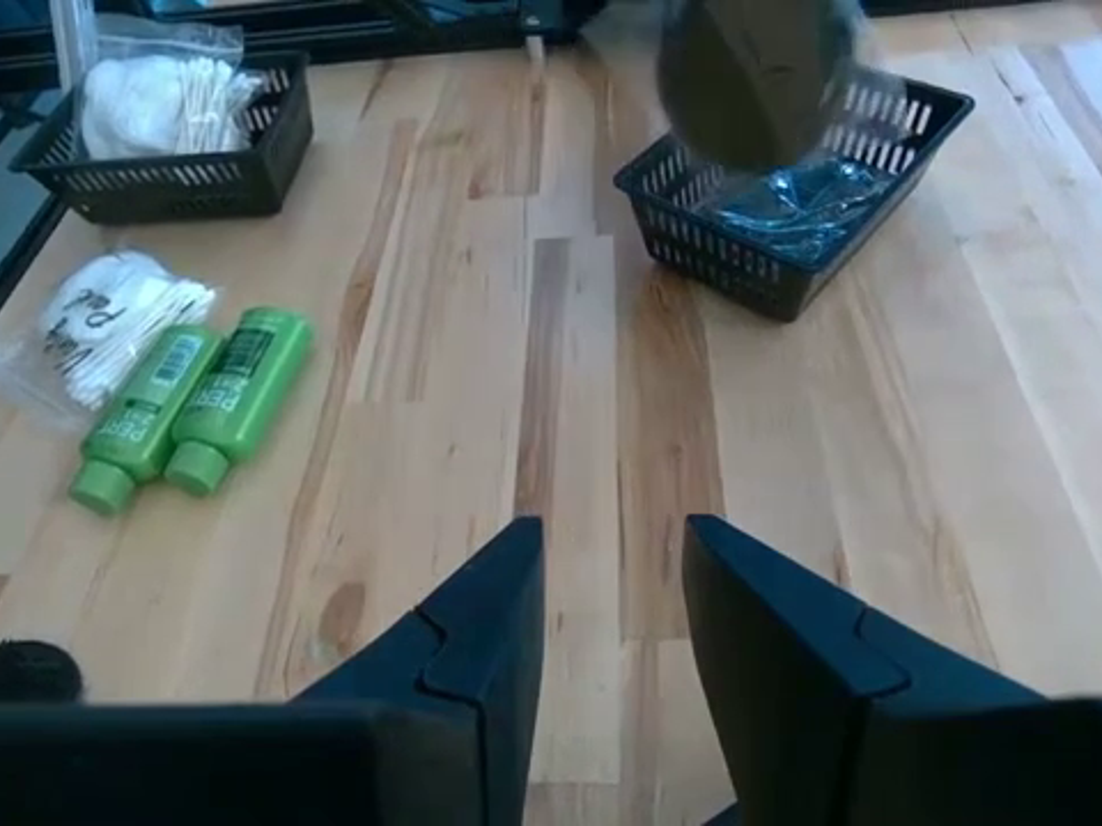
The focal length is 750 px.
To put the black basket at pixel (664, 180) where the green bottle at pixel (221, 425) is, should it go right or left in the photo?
Left.

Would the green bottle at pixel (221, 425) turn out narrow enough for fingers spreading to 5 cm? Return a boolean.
True

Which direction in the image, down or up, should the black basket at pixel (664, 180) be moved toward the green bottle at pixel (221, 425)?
Down.

